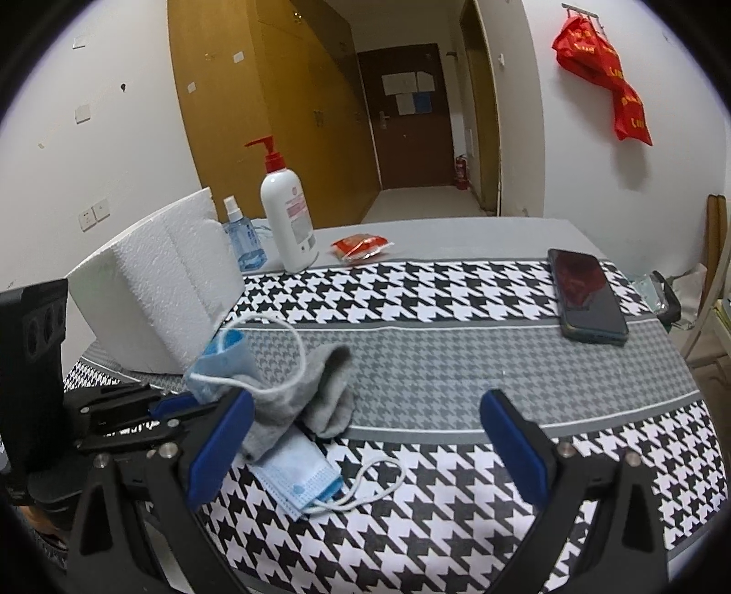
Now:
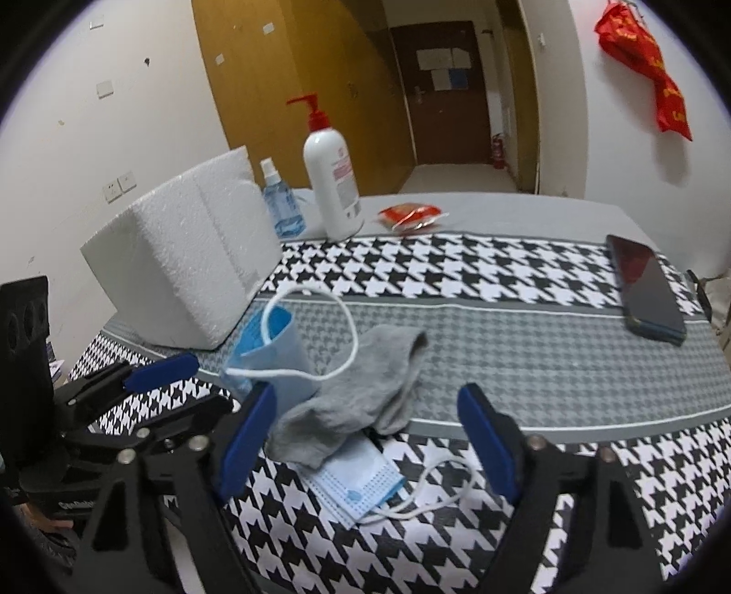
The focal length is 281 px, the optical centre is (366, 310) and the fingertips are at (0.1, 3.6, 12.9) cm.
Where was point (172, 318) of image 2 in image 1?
[148, 347]
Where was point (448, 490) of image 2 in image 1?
[383, 485]
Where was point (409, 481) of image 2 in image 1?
[349, 478]
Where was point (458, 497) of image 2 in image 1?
[391, 491]
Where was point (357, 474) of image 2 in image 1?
[302, 472]
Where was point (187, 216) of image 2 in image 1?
[158, 256]
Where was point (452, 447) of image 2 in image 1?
[386, 448]
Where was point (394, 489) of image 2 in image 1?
[334, 484]
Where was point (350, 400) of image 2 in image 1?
[282, 401]
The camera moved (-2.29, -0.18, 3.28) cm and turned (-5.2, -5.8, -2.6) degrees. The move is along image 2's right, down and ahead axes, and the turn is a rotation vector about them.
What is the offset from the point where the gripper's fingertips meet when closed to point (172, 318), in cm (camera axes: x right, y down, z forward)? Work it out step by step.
Match in image 1: (148, 347)
Lens distortion: too large to triangulate
Estimated depth ≈ 22.4 cm
Right of the camera ≈ -18.7 cm
Down from the camera ≈ 0.8 cm
Offset = (right, down, depth) − fingertips = (-18.7, 0.8, 22.4) − (0.1, 3.6, 12.9) = (-18.8, -2.8, 9.5) cm
Would closing now pinch that exact spot? no
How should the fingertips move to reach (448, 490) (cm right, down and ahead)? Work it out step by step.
Match in image 1: (383, 485)
Lens distortion: too large to triangulate
Estimated depth ≈ 12.4 cm
Right of the camera ≈ 4.4 cm
Down from the camera ≈ 9.7 cm
Offset = (right, down, depth) − fingertips = (4.4, 9.7, 12.4) − (0.1, 3.6, 12.9) = (4.3, 6.1, -0.5) cm
Would closing now pinch that exact spot? no
